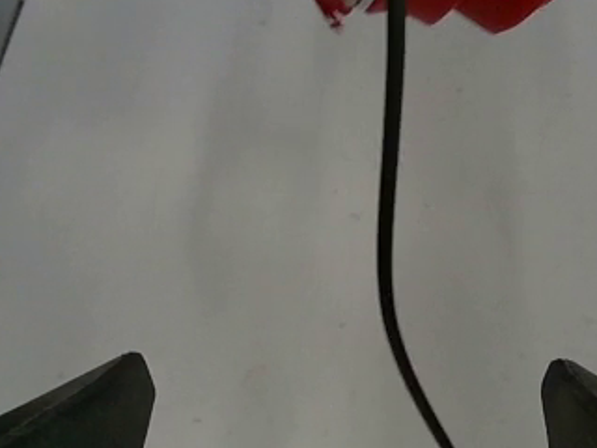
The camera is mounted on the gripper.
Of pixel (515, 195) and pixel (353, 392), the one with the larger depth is pixel (515, 195).
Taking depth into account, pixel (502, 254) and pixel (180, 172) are 19.0 cm apart.
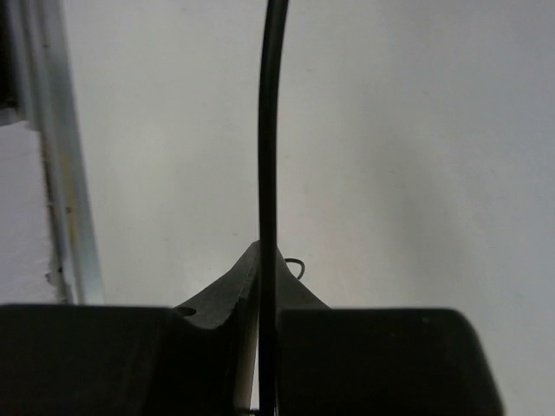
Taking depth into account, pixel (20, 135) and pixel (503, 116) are 47.9 cm apart.
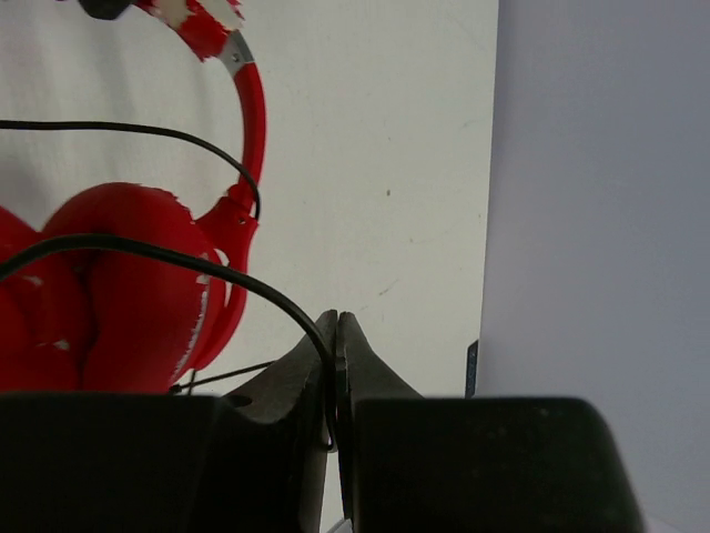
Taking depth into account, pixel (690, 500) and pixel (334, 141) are 62.5 cm apart.
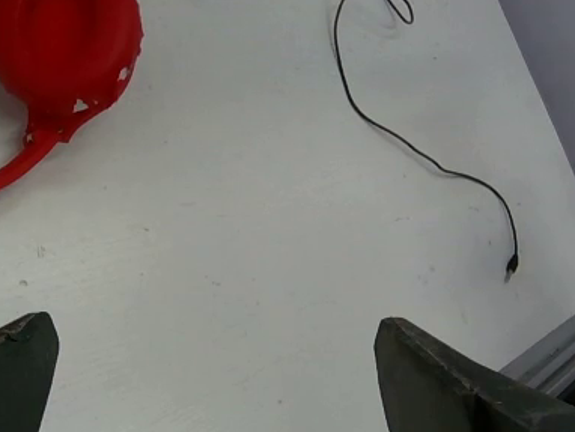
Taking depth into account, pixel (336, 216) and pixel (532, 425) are 38.3 cm apart.
